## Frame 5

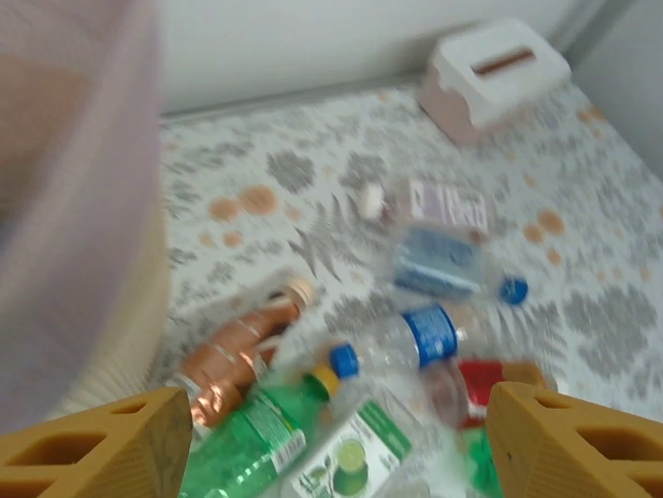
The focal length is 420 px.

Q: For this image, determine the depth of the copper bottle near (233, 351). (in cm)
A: About 33.8cm.
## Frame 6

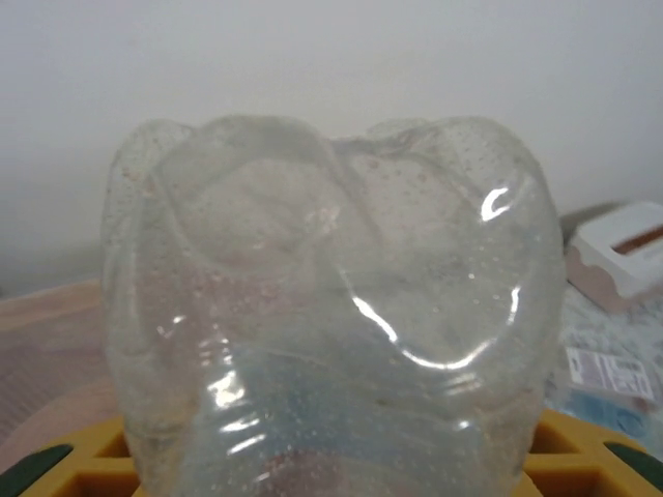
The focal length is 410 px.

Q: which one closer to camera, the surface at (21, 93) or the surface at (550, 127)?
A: The surface at (21, 93).
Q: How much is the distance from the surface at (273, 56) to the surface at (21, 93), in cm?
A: About 23.8cm.
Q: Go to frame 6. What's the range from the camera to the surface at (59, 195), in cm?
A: About 45.6cm.
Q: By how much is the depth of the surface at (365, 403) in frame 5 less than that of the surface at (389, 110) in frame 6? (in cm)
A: 12.3cm.
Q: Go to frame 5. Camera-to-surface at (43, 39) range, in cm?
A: About 22.4cm.
